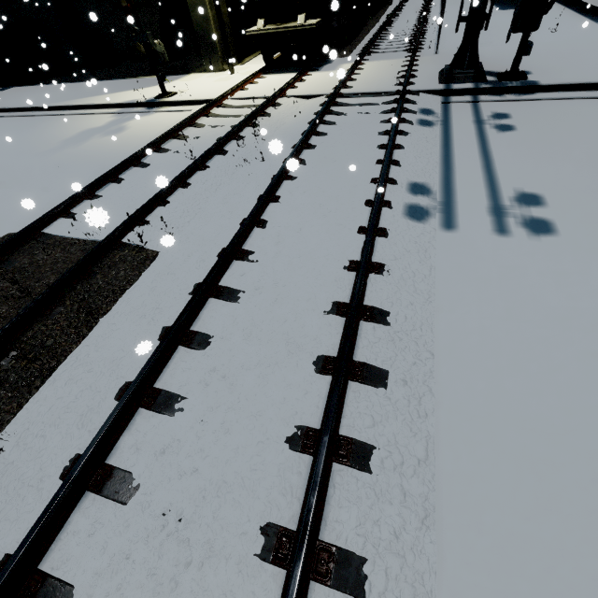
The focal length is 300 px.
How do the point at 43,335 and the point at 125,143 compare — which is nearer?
the point at 43,335

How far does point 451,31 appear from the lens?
15.3 meters

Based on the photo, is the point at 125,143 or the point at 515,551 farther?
the point at 125,143

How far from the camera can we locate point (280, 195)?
19.4ft

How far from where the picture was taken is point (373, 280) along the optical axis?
13.4 ft

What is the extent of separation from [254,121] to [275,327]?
7261mm

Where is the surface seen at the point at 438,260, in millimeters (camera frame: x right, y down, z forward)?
(2082, -578, 4457)

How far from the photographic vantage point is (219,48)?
44.6ft

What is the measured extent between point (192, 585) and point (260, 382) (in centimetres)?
163

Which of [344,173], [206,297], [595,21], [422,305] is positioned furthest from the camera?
[595,21]

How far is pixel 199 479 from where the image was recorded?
2686mm

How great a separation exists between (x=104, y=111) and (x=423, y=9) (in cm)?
2207

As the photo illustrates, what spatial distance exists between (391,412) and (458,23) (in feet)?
37.7

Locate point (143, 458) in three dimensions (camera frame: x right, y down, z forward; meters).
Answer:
(-1.49, 1.52, 2.86)

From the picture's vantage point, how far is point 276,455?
8.99 feet

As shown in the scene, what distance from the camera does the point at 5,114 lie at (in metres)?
14.2

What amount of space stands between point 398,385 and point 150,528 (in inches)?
101

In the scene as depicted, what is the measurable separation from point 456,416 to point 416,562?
129 cm

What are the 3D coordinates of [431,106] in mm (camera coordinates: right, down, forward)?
(3752, -5475, 8484)

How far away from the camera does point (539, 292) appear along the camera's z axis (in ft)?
12.6

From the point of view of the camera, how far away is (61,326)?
14.1 ft

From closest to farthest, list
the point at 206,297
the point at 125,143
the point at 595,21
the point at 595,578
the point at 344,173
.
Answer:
the point at 595,578 < the point at 206,297 < the point at 344,173 < the point at 125,143 < the point at 595,21

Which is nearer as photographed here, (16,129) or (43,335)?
(43,335)
